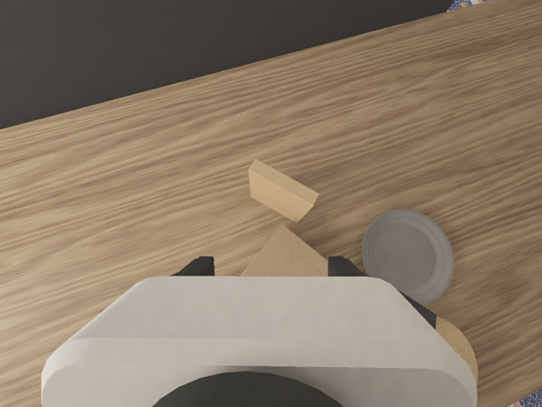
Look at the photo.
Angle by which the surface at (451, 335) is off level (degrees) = 46 degrees
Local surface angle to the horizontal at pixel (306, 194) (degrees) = 0 degrees
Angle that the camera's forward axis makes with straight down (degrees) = 14 degrees
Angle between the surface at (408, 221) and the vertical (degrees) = 68 degrees
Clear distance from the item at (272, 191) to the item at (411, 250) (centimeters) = 11.9 centimetres
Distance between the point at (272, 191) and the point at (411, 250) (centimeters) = 29.8 centimetres
